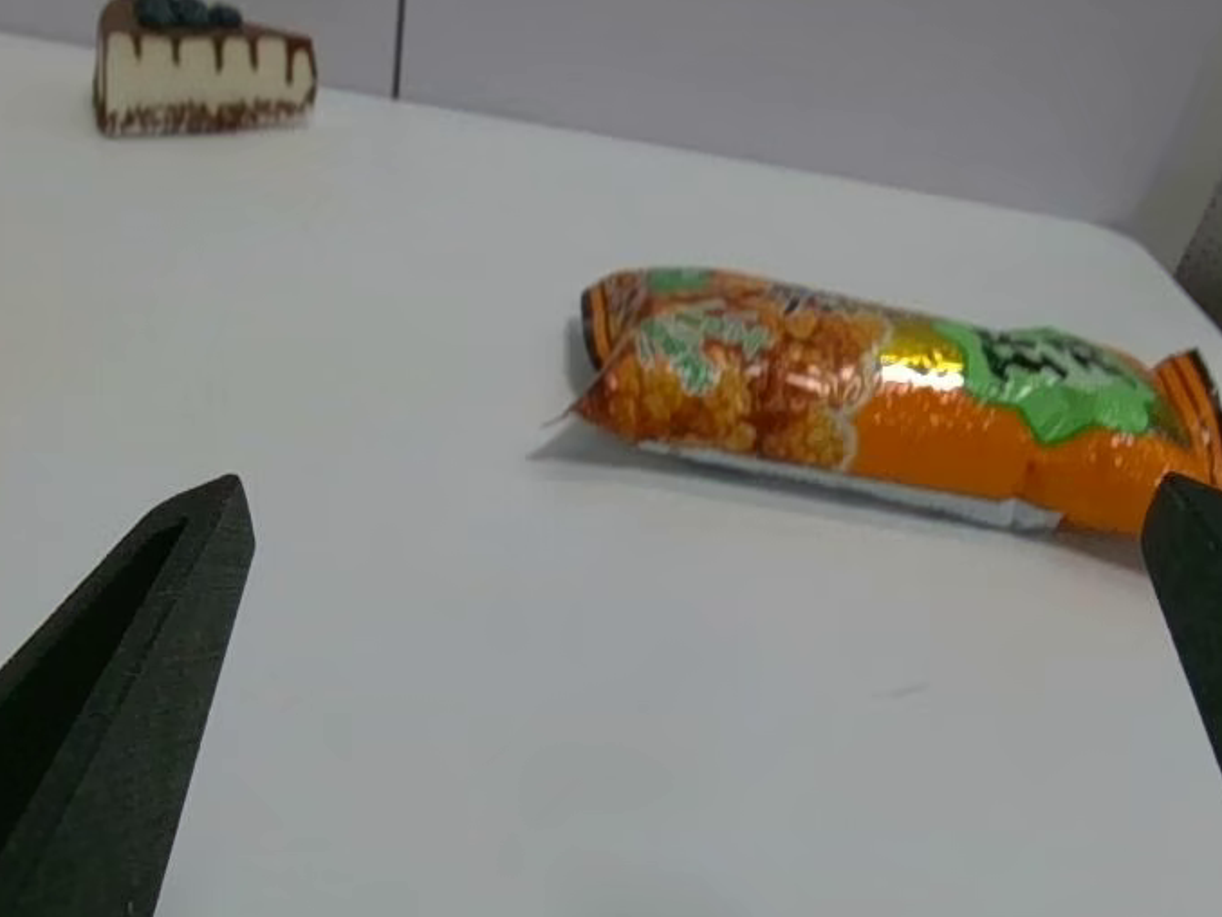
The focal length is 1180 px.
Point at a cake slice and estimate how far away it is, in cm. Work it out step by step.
Pixel: (201, 71)
Opposite edges: (98, 59), (313, 59)
Size in pixels = 313 - 98 = 215 px
True size ~ 9.2 cm
Distance = focal length * true size / size in pixels = 1180 * 9.2 / 215 = 50.5 cm
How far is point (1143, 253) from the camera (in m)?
0.60
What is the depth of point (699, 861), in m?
0.24
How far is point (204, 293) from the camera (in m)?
0.41
